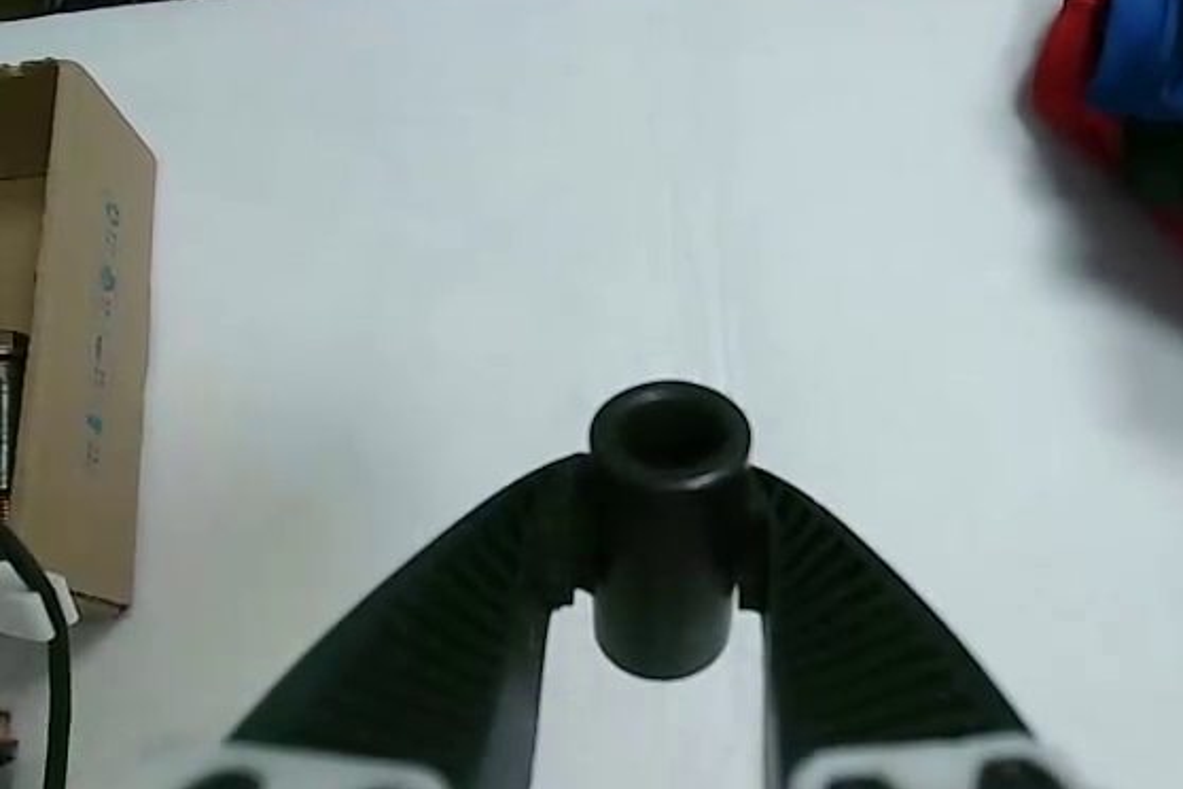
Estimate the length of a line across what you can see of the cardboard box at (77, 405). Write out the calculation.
Actual span ≈ 15.1 cm
Endpoints: (77, 66), (77, 597)
Apparent span = 597 - 66 = 531 px
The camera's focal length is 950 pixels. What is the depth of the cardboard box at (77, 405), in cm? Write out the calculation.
Depth = focal length * actual span / apparent span = 950 * 15.1 / 531 = 27.0 cm
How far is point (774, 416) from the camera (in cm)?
29.6
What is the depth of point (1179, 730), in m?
0.261
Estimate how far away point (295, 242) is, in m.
0.317
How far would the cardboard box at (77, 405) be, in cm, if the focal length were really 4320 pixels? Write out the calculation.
Depth = focal length * actual span / apparent span = 4320 * 15.1 / 531 = 122.8 cm
